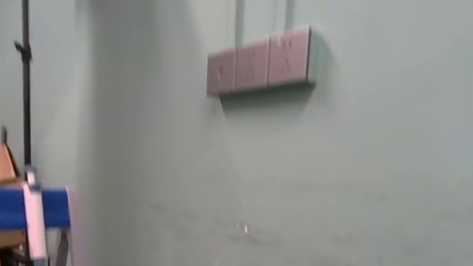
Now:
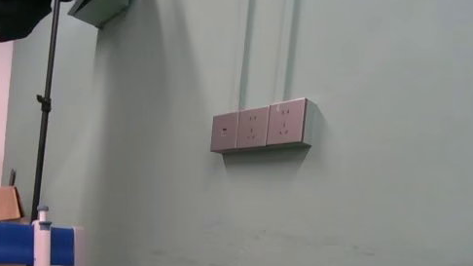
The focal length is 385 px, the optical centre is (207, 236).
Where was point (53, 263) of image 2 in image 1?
[48, 226]
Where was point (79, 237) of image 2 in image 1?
[73, 197]
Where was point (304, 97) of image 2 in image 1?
[308, 27]
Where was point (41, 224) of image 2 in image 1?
[31, 188]
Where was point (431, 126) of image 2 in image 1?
[453, 51]
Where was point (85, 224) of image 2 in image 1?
[79, 181]
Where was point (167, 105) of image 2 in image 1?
[157, 46]
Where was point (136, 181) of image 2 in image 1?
[131, 132]
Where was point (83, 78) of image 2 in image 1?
[64, 20]
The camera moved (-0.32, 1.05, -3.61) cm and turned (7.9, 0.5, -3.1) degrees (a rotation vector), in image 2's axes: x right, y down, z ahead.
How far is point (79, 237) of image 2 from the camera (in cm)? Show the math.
Same point in image 1: (73, 197)
Lens distortion: small
Corrected for the turn = (73, 197) rotated by (-7.9, -0.5, 3.1) degrees = (71, 243)
Disparity in x = 71 - 79 = -8 px, too small to triangulate
Depth by eye: about 70.3 cm
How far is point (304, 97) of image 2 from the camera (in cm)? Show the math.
Same point in image 1: (308, 27)
Lens distortion: small
Corrected for the turn = (308, 27) rotated by (-7.9, -0.5, 3.1) degrees = (308, 97)
Disparity in x = 308 - 304 = 4 px, too small to triangulate
Depth by eye: about 78.0 cm
